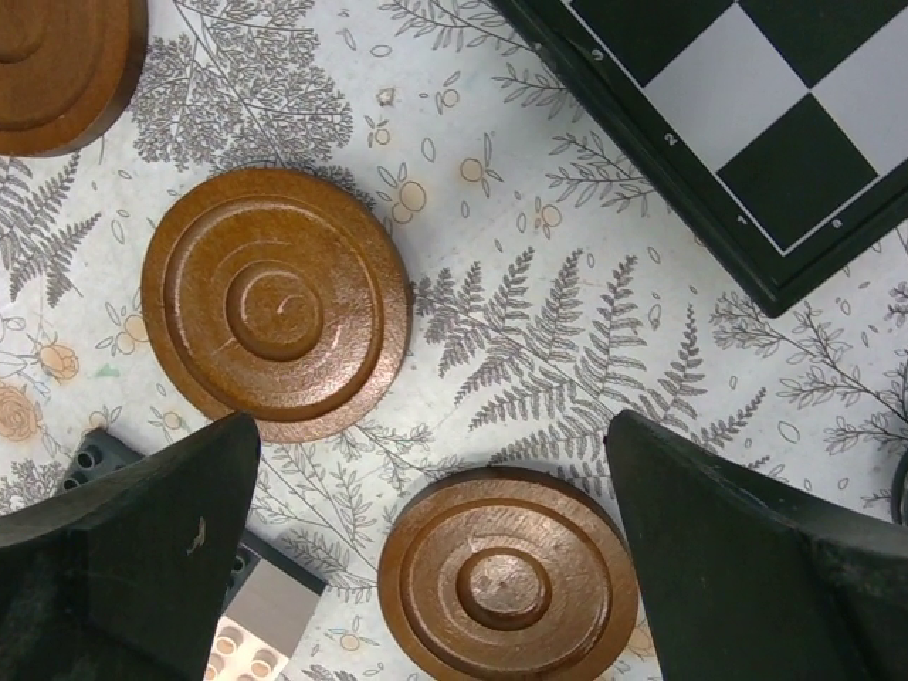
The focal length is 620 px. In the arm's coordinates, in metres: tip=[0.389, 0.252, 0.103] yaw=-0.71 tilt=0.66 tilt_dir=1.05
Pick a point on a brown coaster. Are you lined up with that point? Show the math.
Brown coaster: pixel (273, 277)
Spot straight below the gripper: (470, 338)
Error right in the image ≈ -0.076 m
Error up in the image ≈ 0.024 m
Image right, in the arm's axes = (cos(yaw), sin(yaw)) = (cos(-0.71), sin(-0.71)) = (0.758, -0.652)
Image up, in the arm's axes = (-sin(yaw), cos(yaw)) = (0.652, 0.758)
Move = error right · image right + error up · image up = -0.076 · (0.758, -0.652) + 0.024 · (0.652, 0.758) = (-0.042, 0.068) m
Target = tip + move = (0.389, 0.252) + (-0.042, 0.068) = (0.347, 0.320) m
Distance to move = √((-0.042)² + 0.068²) = 0.080 m
Lined up (within 0.02 m)? 0.080 ≥ 0.02, so no
